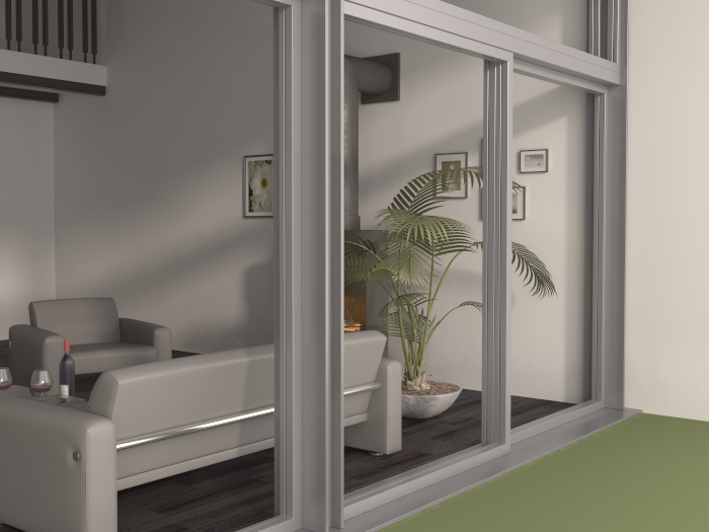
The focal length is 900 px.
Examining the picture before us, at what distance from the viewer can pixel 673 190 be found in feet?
19.7

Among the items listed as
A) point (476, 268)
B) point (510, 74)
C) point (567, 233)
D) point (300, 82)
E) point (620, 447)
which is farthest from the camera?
point (476, 268)

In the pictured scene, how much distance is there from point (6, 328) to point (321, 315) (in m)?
7.31

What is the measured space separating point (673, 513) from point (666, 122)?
2920 millimetres

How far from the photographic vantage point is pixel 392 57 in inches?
288

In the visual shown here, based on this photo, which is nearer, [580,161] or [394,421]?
[394,421]

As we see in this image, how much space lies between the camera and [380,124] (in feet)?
24.4

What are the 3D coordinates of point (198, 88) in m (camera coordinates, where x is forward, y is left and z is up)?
(8.77, 1.54, 1.75)

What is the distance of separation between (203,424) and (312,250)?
0.92 m

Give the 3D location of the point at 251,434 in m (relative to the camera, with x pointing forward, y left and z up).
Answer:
(4.23, 0.49, -0.79)

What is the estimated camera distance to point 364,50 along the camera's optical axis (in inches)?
296

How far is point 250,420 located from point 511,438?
173 centimetres

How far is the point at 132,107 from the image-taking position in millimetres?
9403

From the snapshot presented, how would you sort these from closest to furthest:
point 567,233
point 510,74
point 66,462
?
point 66,462
point 510,74
point 567,233

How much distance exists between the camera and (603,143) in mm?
6133

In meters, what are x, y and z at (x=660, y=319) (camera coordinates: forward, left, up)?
(6.09, -2.05, -0.36)

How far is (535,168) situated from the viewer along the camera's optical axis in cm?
659

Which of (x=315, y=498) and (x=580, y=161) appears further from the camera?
(x=580, y=161)

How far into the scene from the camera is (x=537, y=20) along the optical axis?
6.56 meters

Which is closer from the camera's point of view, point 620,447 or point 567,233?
point 620,447

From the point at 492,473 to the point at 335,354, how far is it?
1.36 m

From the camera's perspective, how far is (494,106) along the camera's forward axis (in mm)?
4928

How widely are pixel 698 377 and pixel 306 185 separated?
352 cm
